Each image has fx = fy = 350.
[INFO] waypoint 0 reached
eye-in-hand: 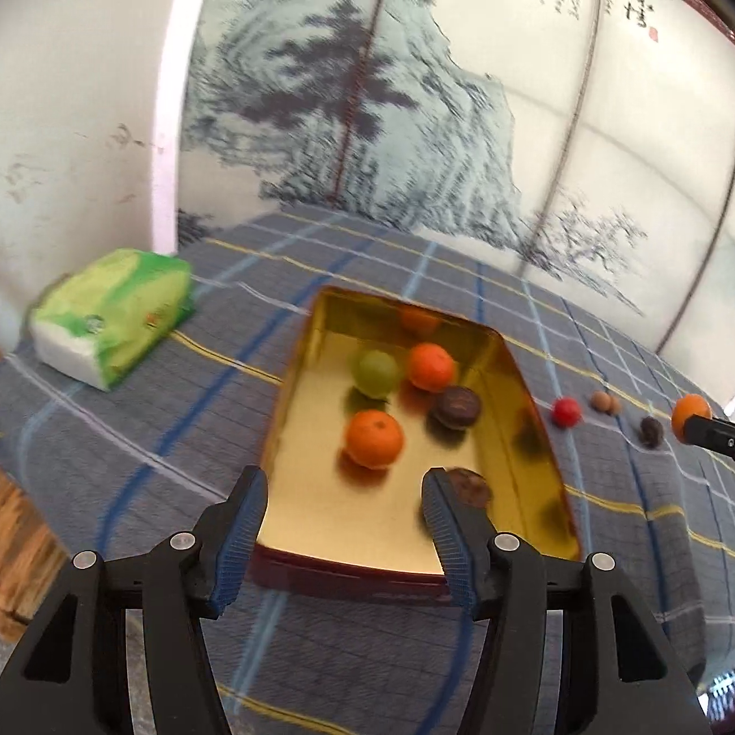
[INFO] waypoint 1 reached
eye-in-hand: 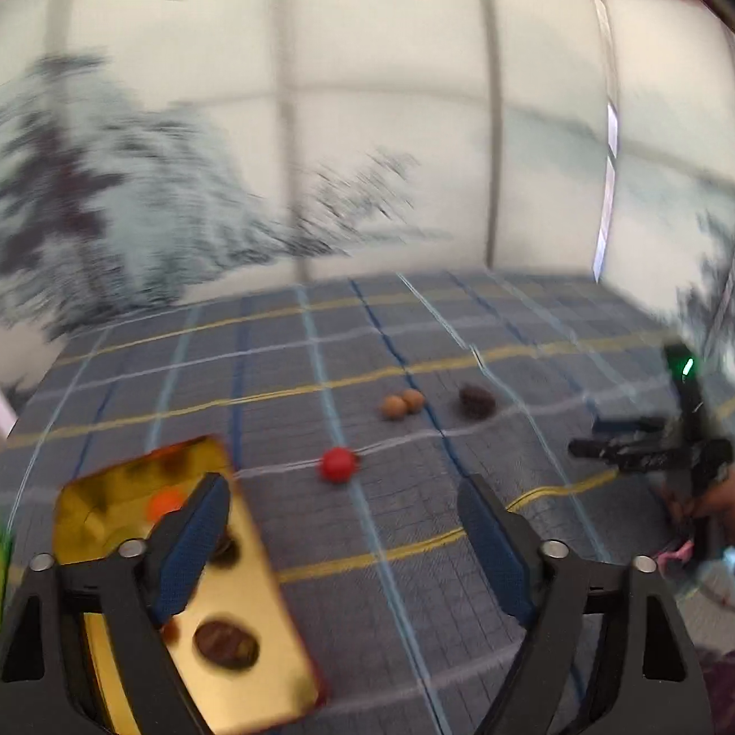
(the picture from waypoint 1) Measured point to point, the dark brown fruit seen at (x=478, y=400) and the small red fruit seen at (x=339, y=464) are sixteen centimetres apart.
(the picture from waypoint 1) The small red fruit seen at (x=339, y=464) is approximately three centimetres in width.
